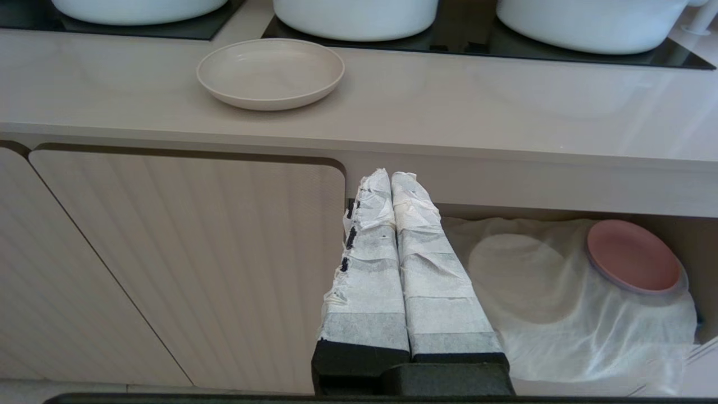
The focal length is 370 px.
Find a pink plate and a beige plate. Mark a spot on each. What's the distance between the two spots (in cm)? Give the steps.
Pink plate: at (634, 258), depth ≈ 84.6 cm
Beige plate: at (265, 74), depth ≈ 52.8 cm
Gap in the image plane ≈ 82.8 cm
Depth gap = 84.6 − 52.8 = 31.8 cm
Total distance = √(gap in the image plane² + depth gap²) = √(82.8² + 31.8²) = 88.7 cm
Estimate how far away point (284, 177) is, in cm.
46.6
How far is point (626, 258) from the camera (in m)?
0.847
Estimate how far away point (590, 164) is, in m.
0.449
